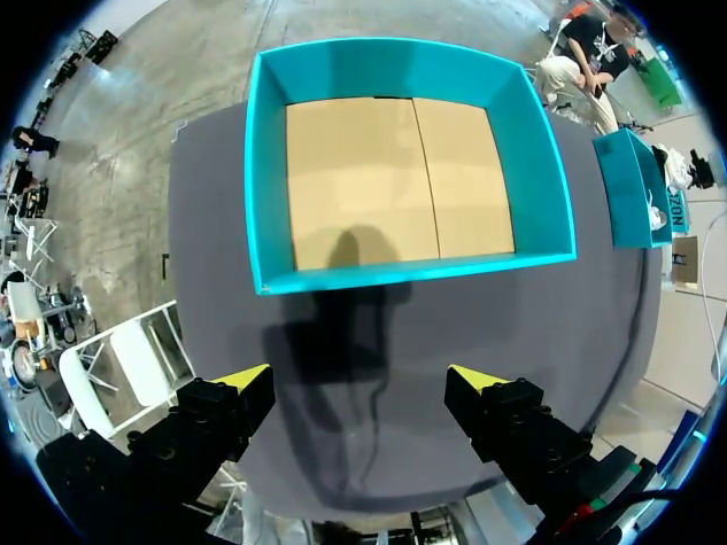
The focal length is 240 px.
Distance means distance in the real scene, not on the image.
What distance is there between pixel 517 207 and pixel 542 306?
20.0 centimetres

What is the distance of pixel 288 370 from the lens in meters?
0.352

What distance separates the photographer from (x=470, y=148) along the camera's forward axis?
13.40 inches

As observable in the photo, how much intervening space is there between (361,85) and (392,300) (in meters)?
0.337

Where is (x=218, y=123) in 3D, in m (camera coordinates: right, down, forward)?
(-0.261, -0.273, 0.321)

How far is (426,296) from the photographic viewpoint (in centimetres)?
35.5

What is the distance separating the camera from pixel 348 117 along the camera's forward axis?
326 millimetres

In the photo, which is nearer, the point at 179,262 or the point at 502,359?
the point at 179,262

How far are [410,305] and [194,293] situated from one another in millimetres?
354

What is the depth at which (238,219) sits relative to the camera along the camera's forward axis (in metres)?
0.334

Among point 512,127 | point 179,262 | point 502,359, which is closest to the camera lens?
point 512,127

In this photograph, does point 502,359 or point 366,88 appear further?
point 502,359

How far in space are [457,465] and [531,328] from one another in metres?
0.343

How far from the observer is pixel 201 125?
0.319 metres

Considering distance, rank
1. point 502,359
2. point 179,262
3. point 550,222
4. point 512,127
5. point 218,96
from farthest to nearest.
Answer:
point 218,96 → point 502,359 → point 179,262 → point 512,127 → point 550,222

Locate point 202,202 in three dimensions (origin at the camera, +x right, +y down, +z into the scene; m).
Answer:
(-0.267, -0.118, 0.329)

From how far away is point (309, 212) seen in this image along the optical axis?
0.334m

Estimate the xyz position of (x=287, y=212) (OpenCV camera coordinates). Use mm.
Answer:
(-106, -84, 323)

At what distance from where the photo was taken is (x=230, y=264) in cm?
33.7

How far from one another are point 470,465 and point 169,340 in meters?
1.528

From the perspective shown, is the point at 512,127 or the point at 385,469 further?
the point at 385,469

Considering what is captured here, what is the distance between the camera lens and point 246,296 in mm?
340

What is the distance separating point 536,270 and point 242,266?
1.654 feet
